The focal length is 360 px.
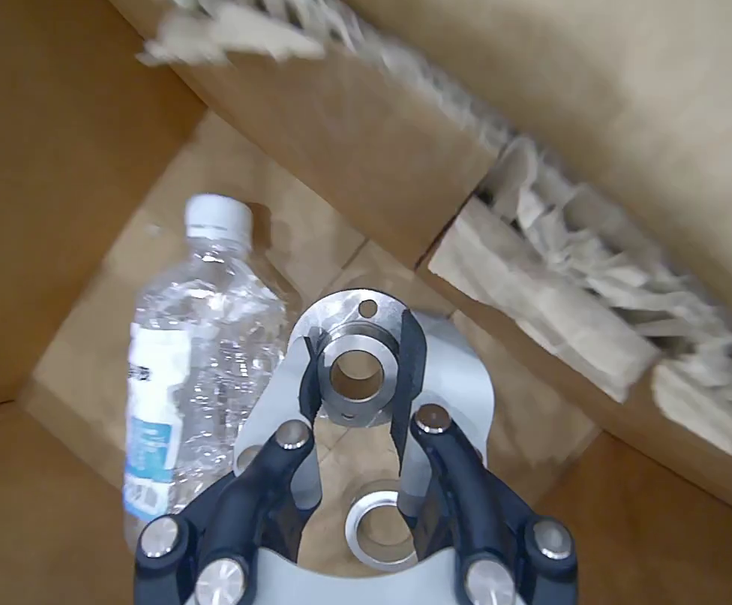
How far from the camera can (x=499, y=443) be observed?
211 millimetres

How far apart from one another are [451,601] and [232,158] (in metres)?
0.224

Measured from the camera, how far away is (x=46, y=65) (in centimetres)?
12.6

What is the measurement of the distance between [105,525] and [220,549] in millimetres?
199

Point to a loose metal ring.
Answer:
[377,523]

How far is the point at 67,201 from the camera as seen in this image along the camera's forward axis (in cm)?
17.3

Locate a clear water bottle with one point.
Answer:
[196,347]

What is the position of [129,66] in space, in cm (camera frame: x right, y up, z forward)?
(-10.2, 10.1, 15.5)

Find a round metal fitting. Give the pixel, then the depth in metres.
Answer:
(338,313), 0.151 metres

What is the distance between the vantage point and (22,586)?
146 mm

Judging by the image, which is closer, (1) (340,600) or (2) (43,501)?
(1) (340,600)

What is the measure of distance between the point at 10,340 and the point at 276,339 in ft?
0.489

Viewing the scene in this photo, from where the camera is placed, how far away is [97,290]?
0.731 ft

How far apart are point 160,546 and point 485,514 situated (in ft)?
0.206

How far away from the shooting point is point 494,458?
0.212 metres

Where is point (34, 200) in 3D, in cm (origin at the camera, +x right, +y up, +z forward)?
(-14.6, 4.4, 15.6)

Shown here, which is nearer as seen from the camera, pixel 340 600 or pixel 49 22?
pixel 340 600

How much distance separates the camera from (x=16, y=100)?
0.410 ft

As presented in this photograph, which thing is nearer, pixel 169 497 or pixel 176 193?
pixel 169 497

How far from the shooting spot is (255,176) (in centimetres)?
21.3
